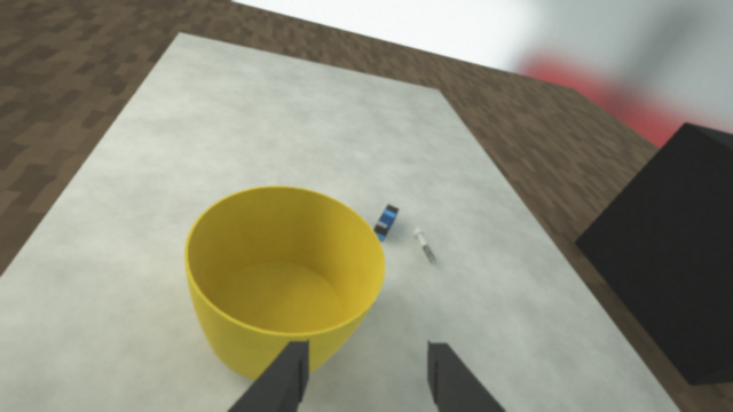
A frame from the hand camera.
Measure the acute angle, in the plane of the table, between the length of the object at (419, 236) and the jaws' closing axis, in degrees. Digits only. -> 72
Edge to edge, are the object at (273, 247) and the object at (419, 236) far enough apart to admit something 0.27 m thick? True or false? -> False
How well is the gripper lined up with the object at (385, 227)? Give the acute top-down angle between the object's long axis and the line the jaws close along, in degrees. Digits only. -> 70
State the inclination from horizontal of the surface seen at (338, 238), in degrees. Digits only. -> 83
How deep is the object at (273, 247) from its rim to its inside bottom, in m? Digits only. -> 0.10
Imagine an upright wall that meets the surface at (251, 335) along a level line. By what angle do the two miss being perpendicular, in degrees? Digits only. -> 89
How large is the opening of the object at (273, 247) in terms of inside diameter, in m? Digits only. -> 0.16
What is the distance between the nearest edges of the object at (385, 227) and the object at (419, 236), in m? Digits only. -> 0.03
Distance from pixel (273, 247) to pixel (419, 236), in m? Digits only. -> 0.21
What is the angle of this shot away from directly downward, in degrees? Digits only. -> 53
